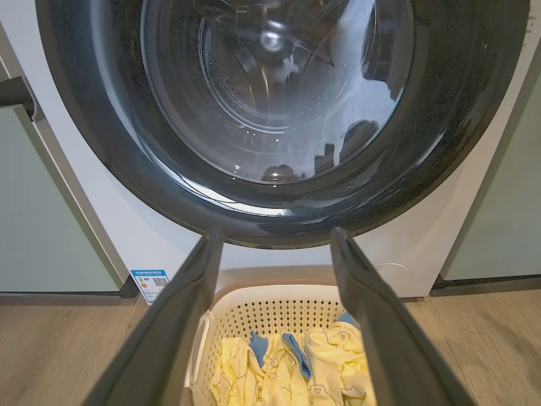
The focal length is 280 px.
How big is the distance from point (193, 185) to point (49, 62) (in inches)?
8.05

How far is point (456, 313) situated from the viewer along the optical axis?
1.862 feet

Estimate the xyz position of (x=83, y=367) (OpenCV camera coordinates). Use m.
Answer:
(-0.375, 0.331, 0.556)

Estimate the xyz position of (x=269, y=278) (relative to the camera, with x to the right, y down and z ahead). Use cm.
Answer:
(-0.1, 14.5, 53.6)

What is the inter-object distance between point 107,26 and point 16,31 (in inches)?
4.30

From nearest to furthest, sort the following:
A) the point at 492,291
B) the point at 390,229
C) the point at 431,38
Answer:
the point at 431,38 → the point at 390,229 → the point at 492,291

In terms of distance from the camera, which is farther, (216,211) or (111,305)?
(111,305)

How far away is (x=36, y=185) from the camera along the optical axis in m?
0.419

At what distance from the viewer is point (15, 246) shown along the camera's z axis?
1.654ft

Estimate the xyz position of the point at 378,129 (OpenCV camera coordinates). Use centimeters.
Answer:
(13.3, -9.0, 33.4)

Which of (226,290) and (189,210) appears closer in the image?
(189,210)

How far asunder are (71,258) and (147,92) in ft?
1.241

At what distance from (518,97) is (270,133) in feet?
1.022

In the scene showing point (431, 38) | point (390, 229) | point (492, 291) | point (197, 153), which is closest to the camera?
point (431, 38)

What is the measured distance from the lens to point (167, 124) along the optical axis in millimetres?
357

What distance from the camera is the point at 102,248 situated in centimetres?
51.0

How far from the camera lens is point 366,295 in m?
0.072

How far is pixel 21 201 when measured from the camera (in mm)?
438

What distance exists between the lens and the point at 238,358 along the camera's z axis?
45.8 cm

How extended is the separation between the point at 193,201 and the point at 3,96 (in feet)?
0.903

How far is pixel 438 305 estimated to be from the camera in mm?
587

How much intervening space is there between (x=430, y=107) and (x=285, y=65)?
0.566ft
